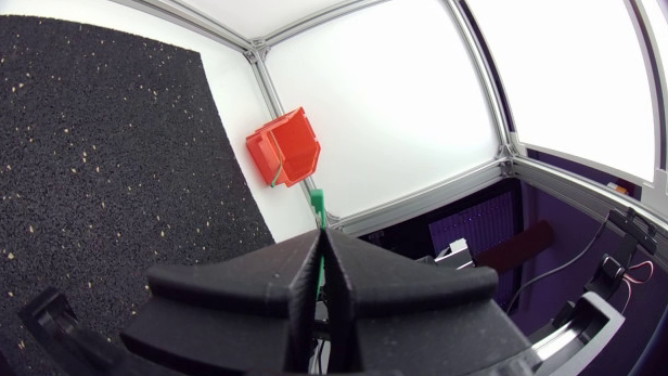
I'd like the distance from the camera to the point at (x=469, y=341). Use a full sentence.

Relative to the camera, the point at (x=469, y=341) sits at a depth of 3.0 cm.

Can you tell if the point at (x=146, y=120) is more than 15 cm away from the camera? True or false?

True

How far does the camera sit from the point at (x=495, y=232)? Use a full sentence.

From the viewpoint of this photo, the point at (x=495, y=232) is 251.7 cm away.

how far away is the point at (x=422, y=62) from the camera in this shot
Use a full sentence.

Measured from the camera, the point at (x=422, y=62) is 72.2 cm away.

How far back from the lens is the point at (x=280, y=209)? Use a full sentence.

The image puts the point at (x=280, y=209) at a depth of 62.6 cm.

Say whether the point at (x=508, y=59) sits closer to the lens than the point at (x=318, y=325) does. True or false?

False

